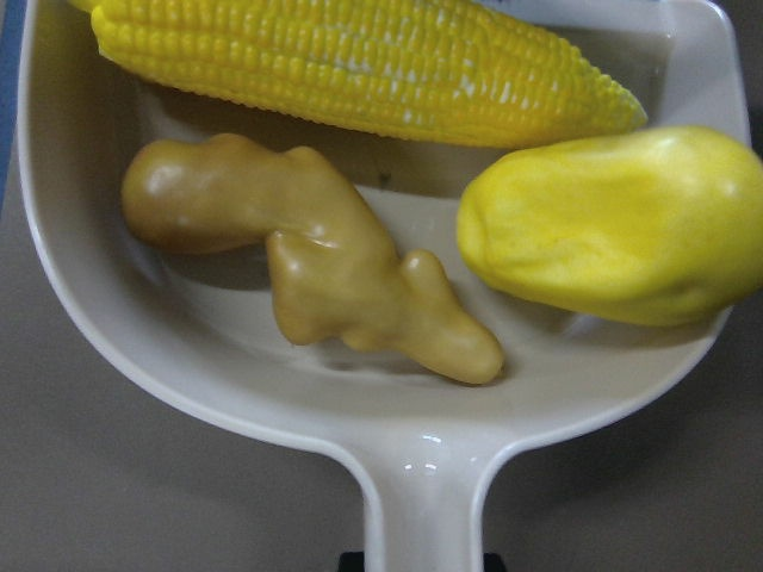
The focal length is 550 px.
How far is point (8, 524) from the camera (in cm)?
19.3
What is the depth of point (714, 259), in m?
0.139
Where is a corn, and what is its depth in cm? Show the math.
Pixel: (457, 72)
Edge pixels: (99, 44), (618, 84)
Span in the image = sqrt((618 - 99)**2 + (84 - 44)**2) = 521 px
True span ~ 16.2 cm
Distance from the camera = focal length * true span / span in the image = 550 * 16.2 / 521 = 17.1 cm
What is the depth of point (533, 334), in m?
0.207
